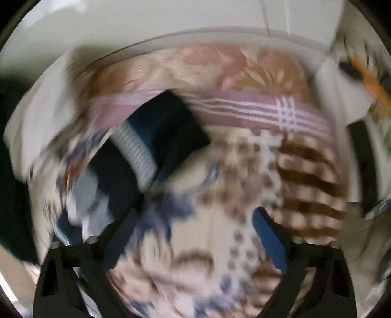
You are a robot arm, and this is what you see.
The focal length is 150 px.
Let me check the distance from the bedspread located at (244, 176) to the surface at (268, 110). Use inches. Number only.
Answer: 3.9
Let me check the distance from the surface at (199, 238) to the surface at (234, 226). Use inches. Number only.
Answer: 1.5
Let me check the distance from the surface at (306, 108) to the surface at (227, 54). Use inches. Number only.
Answer: 7.5
Let me check the distance from the surface at (246, 195) to the surface at (300, 128). Use inches. Number only.
Answer: 4.6
